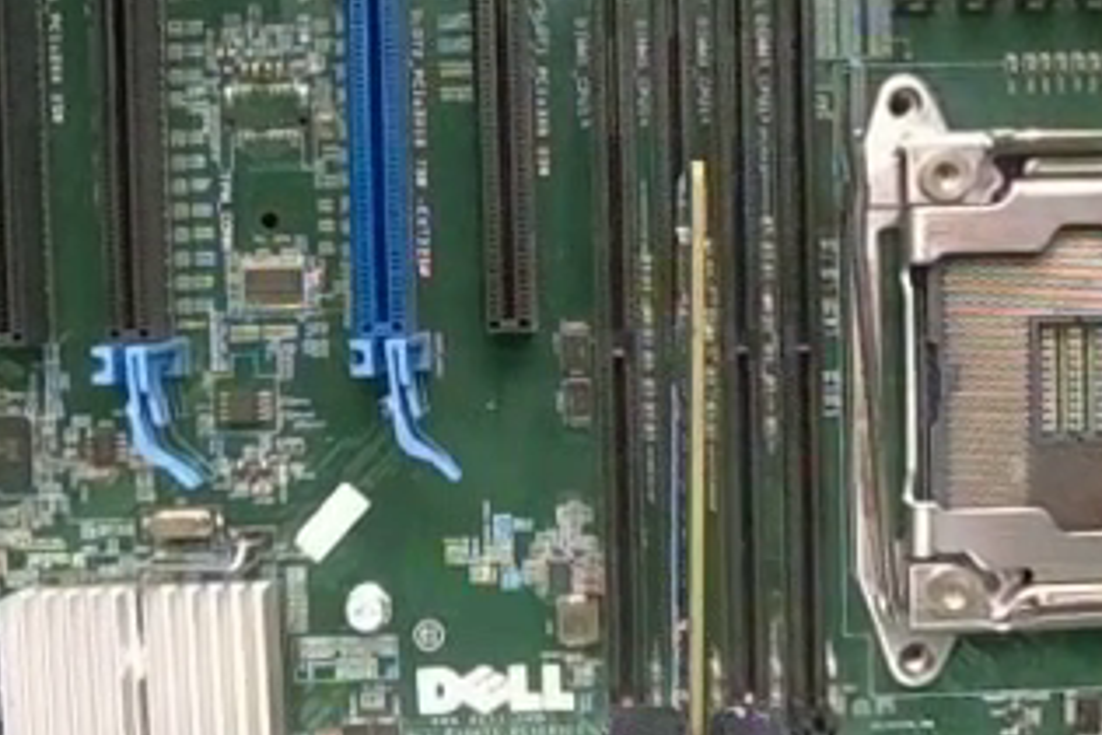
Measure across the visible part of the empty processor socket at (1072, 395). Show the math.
Actual size ~ 8.4 cm
Edge pixels: (1070, 132), (1075, 629)
Apparent size = sqrt((1075 - 1070)**2 + (629 - 132)**2) = 497 px
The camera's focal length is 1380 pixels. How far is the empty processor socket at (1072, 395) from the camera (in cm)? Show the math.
Depth = focal length * actual size / apparent size = 1380 * 8.4 / 497 = 23.3 cm
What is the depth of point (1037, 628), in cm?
23.7
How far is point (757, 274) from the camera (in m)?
0.232
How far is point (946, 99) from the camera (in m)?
0.233
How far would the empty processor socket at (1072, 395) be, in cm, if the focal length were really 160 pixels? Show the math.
Depth = focal length * actual size / apparent size = 160 * 8.4 / 497 = 2.7 cm
